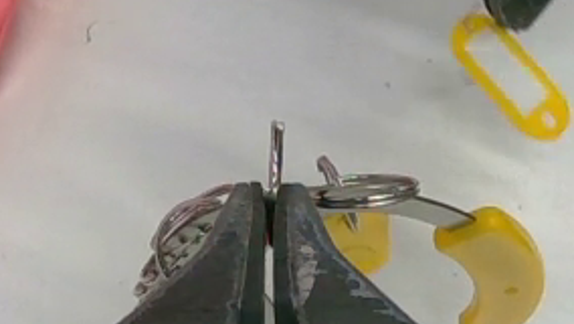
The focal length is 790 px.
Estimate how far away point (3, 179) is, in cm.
32.3
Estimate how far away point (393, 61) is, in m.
0.33
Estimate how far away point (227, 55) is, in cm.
34.1
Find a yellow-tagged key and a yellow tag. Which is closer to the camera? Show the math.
Yellow-tagged key: pixel (366, 246), depth ≈ 18.1 cm
Yellow tag: pixel (542, 120), depth ≈ 30.6 cm
Comparison: 18.1 < 30.6
Closer to the camera: yellow-tagged key
